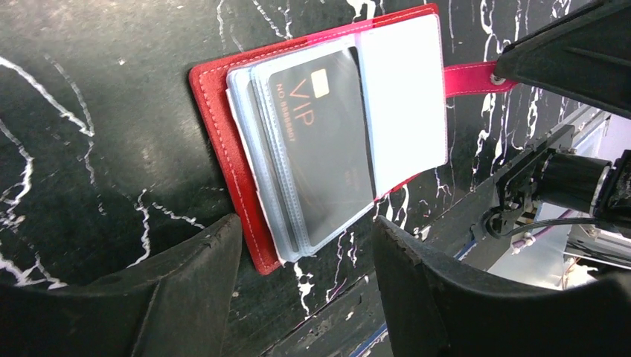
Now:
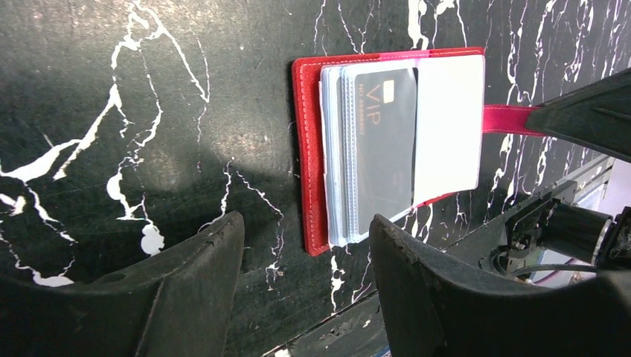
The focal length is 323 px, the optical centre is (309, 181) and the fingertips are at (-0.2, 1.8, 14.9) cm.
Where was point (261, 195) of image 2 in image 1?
[191, 222]
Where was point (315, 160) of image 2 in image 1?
[242, 177]
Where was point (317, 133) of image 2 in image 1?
[238, 148]
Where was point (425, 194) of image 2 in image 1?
[390, 182]
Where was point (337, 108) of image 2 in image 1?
[254, 117]
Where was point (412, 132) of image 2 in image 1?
[361, 121]
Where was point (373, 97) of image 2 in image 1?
[300, 95]
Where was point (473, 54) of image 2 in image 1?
[424, 14]
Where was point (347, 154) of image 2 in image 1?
[279, 166]
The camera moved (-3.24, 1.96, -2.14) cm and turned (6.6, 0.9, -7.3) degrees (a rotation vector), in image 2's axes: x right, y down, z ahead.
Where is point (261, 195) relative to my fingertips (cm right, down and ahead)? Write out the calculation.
Match in image 1: (191, 222)
Lens distortion: small
With the camera's turn undone = (191, 222) rotated by (-6.6, -0.9, 7.3) degrees = (176, 245)
Parallax in x = 176 - 261 = -85 px
Pixels from centre = 176 - 309 = -133 px
Depth = (focal length × move right - pixels from centre × move ahead) / parallax = (323 × (-3.24) - (-133) × (-2.14)) / (-85) = (-1046.52 - 284.62) / (-85) = -1331.14 / (-85) = 15.7 cm
Right of the camera = (x - centre x) × depth / focal length = (261 - 309) × 15.7 / 323 = -2.3 cm
Down from the camera = (y - centre y) × depth / focal length = (195 - 181) × 15.7 / 323 = 0.7 cm
Offset = (right, down, depth) - fingertips = (-2.3, 0.7, 15.7) - (-0.2, 1.8, 14.9) = (-2.1, -1.1, 0.8) cm
Would the fingertips close on that exact spot? maybe
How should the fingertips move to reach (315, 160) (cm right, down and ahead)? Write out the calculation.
Match in image 1: (242, 177)
Lens distortion: small
With the camera's turn undone = (242, 177) rotated by (-6.6, -0.9, 7.3) degrees = (235, 205)
Parallax in x = 235 - 315 = -80 px
Pixels from centre = 235 - 309 = -74 px
Depth = (focal length × move right - pixels from centre × move ahead) / parallax = (323 × (-3.24) - (-74) × (-2.14)) / (-80) = (-1046.52 - 158.36) / (-80) = -1204.88 / (-80) = 15.1 cm
Right of the camera = (x - centre x) × depth / focal length = (315 - 309) × 15.1 / 323 = 0.3 cm
Down from the camera = (y - centre y) × depth / focal length = (160 - 181) × 15.1 / 323 = -1.0 cm
Offset = (right, down, depth) - fingertips = (0.3, -1.0, 15.1) - (-0.2, 1.8, 14.9) = (0.5, -2.8, 0.2) cm
Would the fingertips close on that exact spot? no
